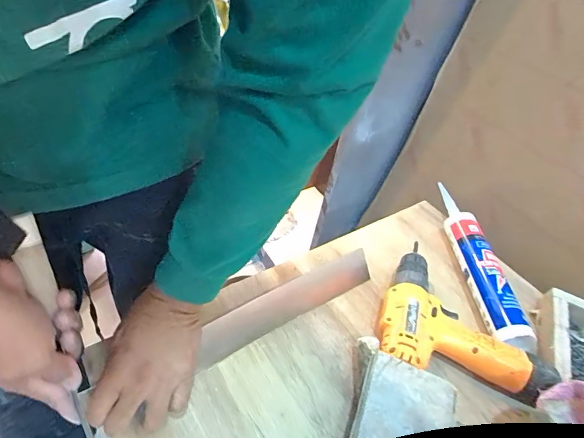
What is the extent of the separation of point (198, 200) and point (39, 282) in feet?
0.53

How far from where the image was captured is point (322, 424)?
42.4 centimetres

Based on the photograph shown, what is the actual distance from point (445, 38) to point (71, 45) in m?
0.67

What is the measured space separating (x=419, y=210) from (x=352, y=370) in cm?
35.0

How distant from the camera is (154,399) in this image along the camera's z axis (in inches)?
14.32

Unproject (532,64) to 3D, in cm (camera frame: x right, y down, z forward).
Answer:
(38.4, -24.7, 65.4)

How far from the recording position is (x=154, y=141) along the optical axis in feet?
1.24

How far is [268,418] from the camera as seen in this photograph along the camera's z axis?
419 millimetres

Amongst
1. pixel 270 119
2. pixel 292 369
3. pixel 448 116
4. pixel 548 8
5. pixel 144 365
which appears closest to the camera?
pixel 270 119

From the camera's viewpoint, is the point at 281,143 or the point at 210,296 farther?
the point at 210,296

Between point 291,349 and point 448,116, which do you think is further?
point 448,116

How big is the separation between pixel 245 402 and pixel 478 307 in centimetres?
34.1

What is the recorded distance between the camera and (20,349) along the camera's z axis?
297mm

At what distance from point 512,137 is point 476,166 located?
0.248 ft

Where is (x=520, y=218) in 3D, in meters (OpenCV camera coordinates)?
(0.405, -0.001, 0.723)

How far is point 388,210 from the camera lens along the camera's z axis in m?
0.87

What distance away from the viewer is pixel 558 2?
1.948 feet

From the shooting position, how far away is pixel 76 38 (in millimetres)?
223

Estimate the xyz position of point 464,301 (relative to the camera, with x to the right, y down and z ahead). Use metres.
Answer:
(0.248, 0.120, 0.584)

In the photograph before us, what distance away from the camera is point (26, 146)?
12.77 inches

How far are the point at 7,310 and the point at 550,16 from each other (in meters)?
0.78

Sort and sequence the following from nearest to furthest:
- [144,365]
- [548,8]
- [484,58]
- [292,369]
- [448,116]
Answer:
1. [144,365]
2. [292,369]
3. [548,8]
4. [484,58]
5. [448,116]
